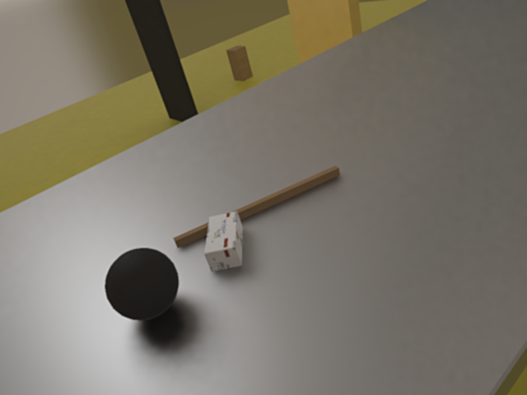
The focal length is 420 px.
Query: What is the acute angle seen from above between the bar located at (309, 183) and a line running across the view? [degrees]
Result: 24
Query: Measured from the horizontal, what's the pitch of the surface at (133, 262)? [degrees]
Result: 17
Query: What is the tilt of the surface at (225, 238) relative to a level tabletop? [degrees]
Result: 0
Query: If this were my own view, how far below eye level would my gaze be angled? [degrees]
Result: 31
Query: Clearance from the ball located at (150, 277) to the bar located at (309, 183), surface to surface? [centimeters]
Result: 6.2
